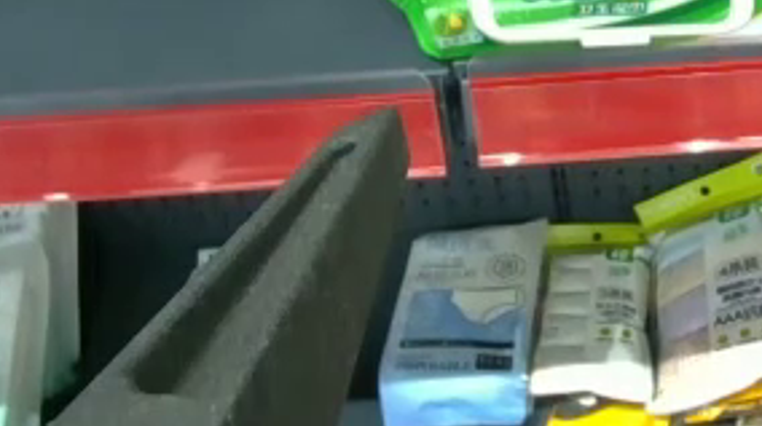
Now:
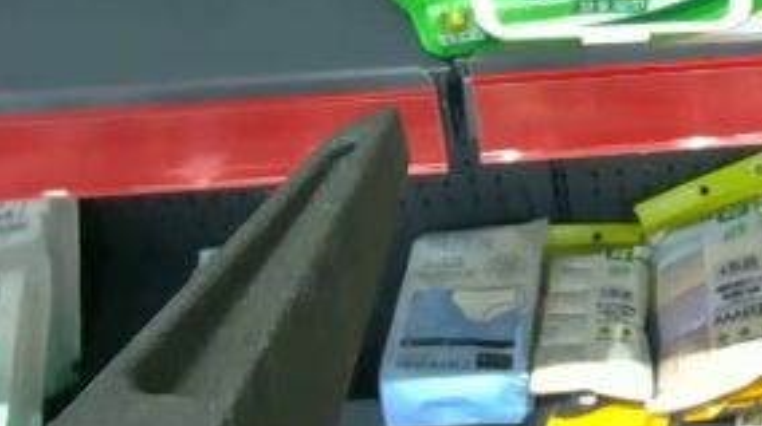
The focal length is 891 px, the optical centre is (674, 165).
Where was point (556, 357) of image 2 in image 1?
[556, 358]
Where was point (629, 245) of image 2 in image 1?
[629, 245]
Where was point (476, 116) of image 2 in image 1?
[474, 118]
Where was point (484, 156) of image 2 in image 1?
[483, 159]
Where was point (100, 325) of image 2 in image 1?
[99, 326]
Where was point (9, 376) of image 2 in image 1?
[7, 377]
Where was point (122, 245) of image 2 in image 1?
[120, 246]
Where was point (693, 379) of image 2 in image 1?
[693, 380]
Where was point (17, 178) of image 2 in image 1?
[14, 181]
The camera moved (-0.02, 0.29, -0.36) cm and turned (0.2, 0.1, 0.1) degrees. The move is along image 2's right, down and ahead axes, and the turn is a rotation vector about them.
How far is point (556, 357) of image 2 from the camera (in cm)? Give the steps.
Same point in image 1: (556, 358)
Lens distortion: small
Without the rotation = (556, 358) rotated by (-0.2, -0.1, -0.1) degrees = (555, 362)
Parallax in y = 362 - 357 = 5 px, too small to triangulate
Depth by eye ≈ 73.0 cm
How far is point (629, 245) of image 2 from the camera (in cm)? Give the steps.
Same point in image 1: (629, 245)
Lens distortion: small
Without the rotation = (629, 245) rotated by (-0.2, -0.1, -0.1) degrees = (628, 248)
Parallax in y = 248 - 245 = 3 px, too small to triangulate
Depth by eye ≈ 82.1 cm
